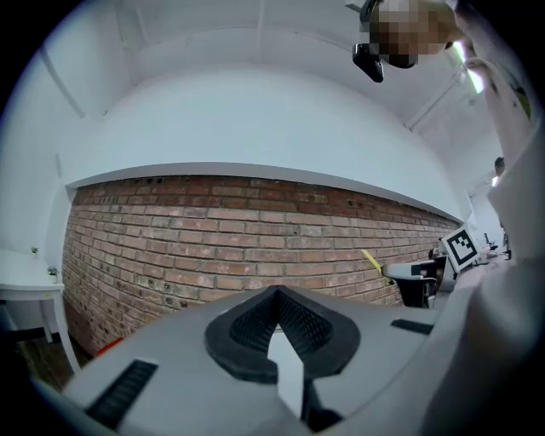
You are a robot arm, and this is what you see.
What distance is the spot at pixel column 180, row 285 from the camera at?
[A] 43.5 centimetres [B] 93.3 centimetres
[A] 43.5 centimetres
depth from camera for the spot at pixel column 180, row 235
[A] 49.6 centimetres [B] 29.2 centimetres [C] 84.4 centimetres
[A] 49.6 centimetres
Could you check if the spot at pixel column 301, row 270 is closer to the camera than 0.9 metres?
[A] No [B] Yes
[B] Yes
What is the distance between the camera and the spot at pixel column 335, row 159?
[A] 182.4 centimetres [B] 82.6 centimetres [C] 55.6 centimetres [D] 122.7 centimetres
[C] 55.6 centimetres
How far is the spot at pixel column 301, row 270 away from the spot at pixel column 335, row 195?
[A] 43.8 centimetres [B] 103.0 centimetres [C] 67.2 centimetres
[A] 43.8 centimetres
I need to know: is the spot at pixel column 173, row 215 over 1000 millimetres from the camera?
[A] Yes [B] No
[B] No
